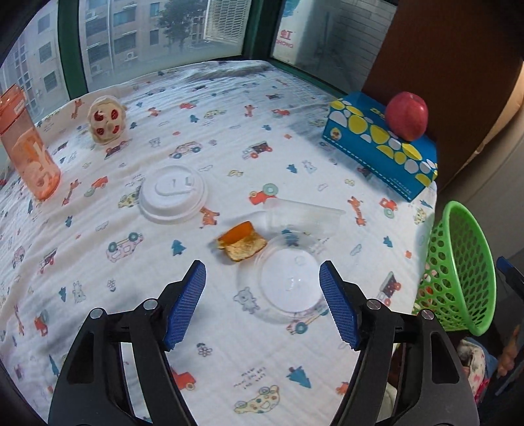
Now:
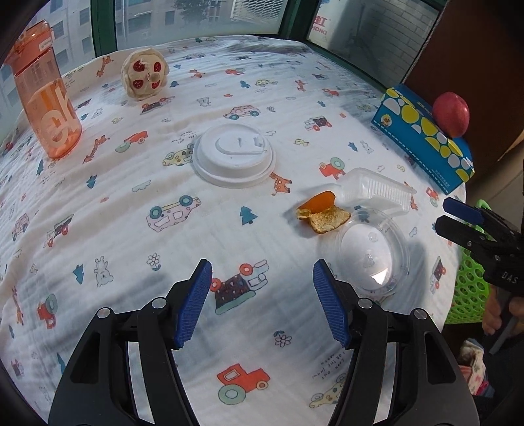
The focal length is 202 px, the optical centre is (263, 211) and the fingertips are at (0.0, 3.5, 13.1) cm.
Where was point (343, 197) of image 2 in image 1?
[266, 225]
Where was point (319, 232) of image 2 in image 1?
[236, 260]
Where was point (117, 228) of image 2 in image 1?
[87, 260]
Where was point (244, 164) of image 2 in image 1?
[175, 203]
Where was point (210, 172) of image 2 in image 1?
[150, 212]
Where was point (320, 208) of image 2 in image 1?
[234, 239]
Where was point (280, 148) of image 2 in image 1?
[214, 182]
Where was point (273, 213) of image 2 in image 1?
[199, 244]
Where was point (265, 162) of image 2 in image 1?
[194, 199]
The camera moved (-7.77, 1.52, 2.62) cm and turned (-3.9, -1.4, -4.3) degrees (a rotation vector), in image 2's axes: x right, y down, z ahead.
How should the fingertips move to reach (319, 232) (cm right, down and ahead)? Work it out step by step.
In image 1: (236, 260)
Lens distortion: small
Corrected for the turn = (236, 260) rotated by (3.9, 1.4, 4.3) degrees = (238, 244)
Disparity in x = 238 - 319 = -81 px
Pixels from centre = 238 - 263 = -25 px
Depth = (focal length * move right - pixels from centre * move ahead) / disparity = (202 * (-7.77) - (-25) * 2.62) / (-81) = (-1569.54 - (-65.5)) / (-81) = -1504.04 / (-81) = 18.6 cm
Right of the camera ~ 5.3 cm
Down from the camera ~ 2.0 cm
Offset = (right, down, depth) - fingertips = (5.3, 2.0, 18.6) - (0.0, 3.5, 13.1) = (5.3, -1.5, 5.5) cm
Would the fingertips close on that exact spot? no
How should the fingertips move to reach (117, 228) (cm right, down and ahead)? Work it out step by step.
In image 1: (87, 260)
Lens distortion: too large to triangulate
Depth ~ 15.4 cm
Right of the camera ~ -13.9 cm
Down from the camera ~ 1.6 cm
Offset = (right, down, depth) - fingertips = (-13.9, 1.6, 15.4) - (0.0, 3.5, 13.1) = (-13.9, -1.9, 2.3) cm
Would the fingertips close on that exact spot? no
